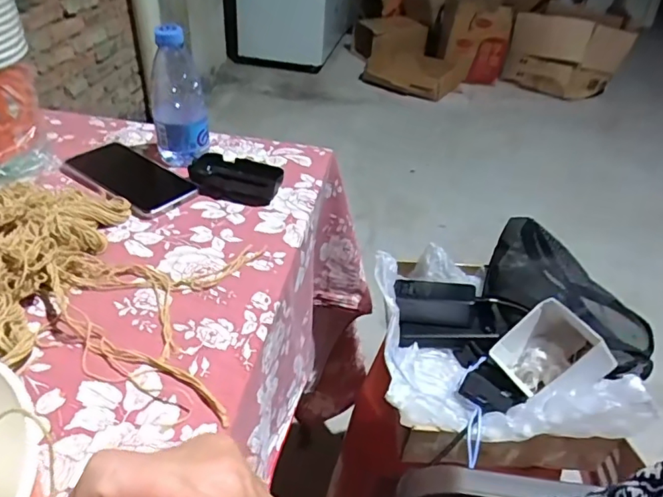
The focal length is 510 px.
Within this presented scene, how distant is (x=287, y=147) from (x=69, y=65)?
68.65 inches

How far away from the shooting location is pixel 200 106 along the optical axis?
63.6 cm

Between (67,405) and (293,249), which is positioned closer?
(67,405)

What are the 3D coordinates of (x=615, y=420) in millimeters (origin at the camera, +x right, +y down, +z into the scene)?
(316, 191, 571)

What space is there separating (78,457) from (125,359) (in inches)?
3.28

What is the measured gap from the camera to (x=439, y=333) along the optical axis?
2.642 ft

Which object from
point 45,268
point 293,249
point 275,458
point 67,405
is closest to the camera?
point 67,405

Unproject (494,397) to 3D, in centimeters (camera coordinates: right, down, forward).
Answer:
(21.5, 19.7, 68.0)

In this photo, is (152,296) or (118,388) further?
(152,296)

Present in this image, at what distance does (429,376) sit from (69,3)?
2077 millimetres

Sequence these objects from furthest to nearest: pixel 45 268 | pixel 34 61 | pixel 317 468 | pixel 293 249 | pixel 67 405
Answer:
pixel 34 61, pixel 317 468, pixel 293 249, pixel 45 268, pixel 67 405

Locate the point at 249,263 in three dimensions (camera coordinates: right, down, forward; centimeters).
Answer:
(-8.2, 1.5, 51.7)

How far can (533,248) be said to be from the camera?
2.784ft

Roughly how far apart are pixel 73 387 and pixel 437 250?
0.58 m

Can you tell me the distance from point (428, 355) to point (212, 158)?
17.05 inches

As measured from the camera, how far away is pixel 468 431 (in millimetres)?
609

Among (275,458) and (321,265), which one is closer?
(275,458)

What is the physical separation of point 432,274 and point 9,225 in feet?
1.96

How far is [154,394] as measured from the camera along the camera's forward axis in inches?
15.32

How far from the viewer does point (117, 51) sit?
2311 mm

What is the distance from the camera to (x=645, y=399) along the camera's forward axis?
551mm

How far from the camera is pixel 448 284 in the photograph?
833mm

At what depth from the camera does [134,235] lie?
0.54 m
